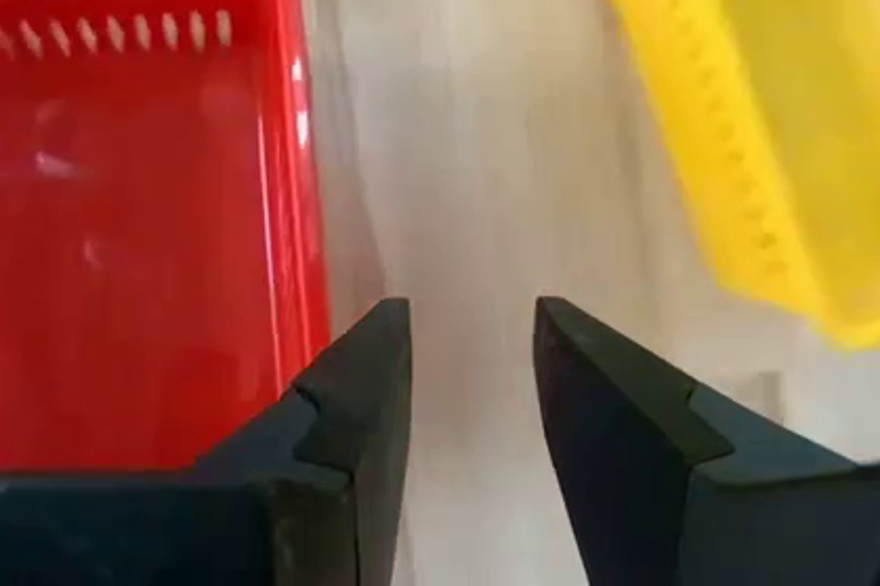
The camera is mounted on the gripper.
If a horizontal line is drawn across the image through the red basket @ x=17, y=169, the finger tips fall below it.
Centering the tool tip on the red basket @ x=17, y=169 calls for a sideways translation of 12.5 cm left.
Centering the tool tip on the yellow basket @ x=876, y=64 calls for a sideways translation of 14.6 cm right.
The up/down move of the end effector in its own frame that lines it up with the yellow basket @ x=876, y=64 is 2.5 cm up.
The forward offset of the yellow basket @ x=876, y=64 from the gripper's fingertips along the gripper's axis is 13.8 cm.
